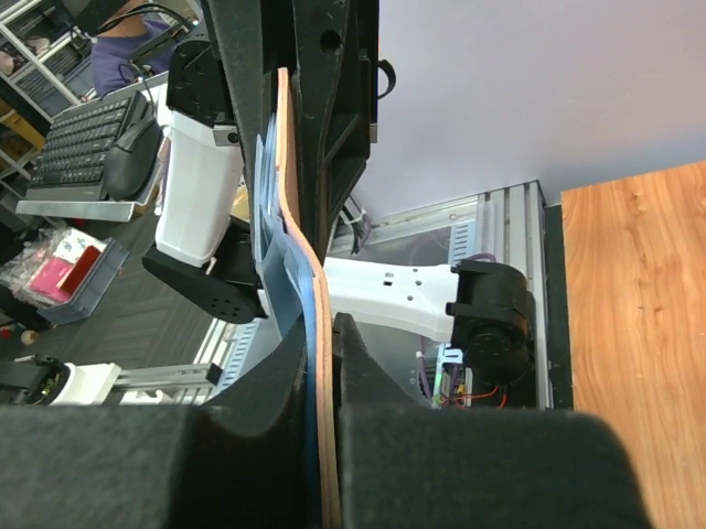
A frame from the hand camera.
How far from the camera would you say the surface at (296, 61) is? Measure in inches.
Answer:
7.1 inches
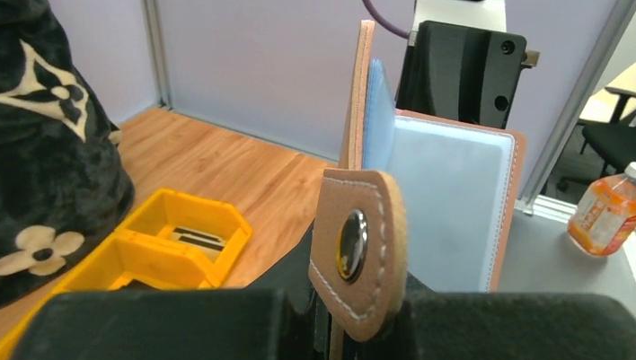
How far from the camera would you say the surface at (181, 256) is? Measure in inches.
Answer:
23.4 inches
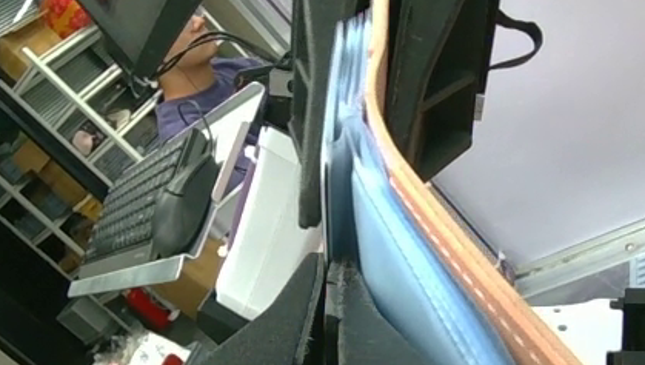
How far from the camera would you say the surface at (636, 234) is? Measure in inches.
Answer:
27.4 inches
